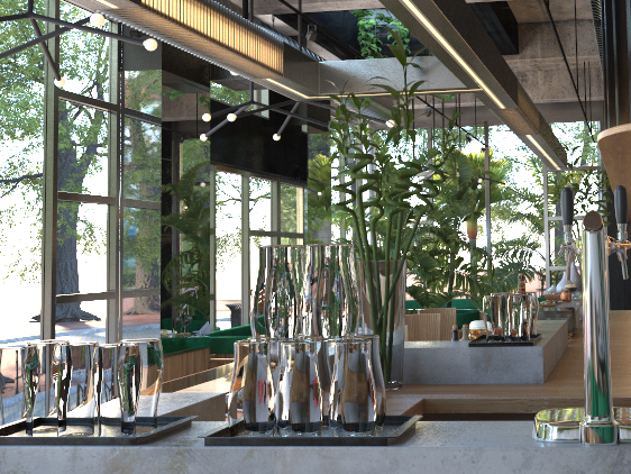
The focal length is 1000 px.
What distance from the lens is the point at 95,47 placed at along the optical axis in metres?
8.94

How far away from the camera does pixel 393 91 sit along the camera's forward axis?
13.7 feet

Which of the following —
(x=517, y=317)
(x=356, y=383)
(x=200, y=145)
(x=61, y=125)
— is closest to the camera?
(x=356, y=383)

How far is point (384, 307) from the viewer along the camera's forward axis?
4.00 metres

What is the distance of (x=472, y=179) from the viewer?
12.8 metres

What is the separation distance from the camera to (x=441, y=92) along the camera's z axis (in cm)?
441

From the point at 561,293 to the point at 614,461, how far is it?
551 centimetres

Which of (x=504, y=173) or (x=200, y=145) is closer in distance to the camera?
(x=200, y=145)

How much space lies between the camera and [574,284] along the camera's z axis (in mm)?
7339

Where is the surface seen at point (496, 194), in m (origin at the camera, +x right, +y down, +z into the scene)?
(2.99, -0.69, 16.36)

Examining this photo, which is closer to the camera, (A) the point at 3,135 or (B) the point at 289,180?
(A) the point at 3,135

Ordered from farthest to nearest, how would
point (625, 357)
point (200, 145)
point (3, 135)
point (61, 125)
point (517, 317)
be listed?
point (200, 145)
point (61, 125)
point (3, 135)
point (625, 357)
point (517, 317)

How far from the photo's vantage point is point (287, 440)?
7.06 feet

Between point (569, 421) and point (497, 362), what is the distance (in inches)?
82.0

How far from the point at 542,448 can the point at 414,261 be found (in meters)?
11.1

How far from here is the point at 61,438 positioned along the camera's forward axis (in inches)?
91.1

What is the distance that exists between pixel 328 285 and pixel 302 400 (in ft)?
0.81

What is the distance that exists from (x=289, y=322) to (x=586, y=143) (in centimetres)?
1450

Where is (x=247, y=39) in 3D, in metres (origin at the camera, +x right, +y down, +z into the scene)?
(-0.25, -0.72, 3.70)

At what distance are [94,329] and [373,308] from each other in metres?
5.33

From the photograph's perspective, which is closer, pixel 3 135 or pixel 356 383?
pixel 356 383

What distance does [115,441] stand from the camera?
2276 millimetres

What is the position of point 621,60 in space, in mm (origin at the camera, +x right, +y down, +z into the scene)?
(1158, -673, 3653)
